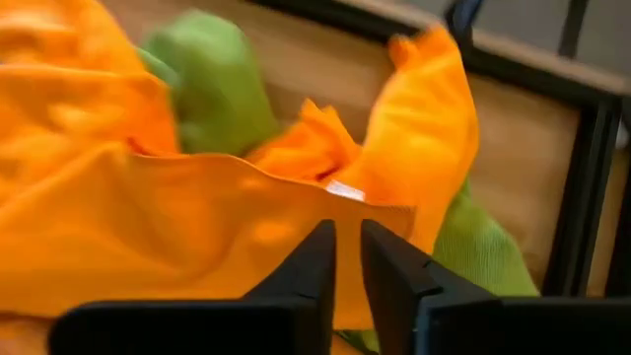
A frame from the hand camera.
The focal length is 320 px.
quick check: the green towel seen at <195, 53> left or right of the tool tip left
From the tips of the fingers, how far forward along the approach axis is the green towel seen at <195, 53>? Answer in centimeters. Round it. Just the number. 14
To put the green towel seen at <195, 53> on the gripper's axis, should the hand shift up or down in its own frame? up
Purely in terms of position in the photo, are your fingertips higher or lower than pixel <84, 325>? higher
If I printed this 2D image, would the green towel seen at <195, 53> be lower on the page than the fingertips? no
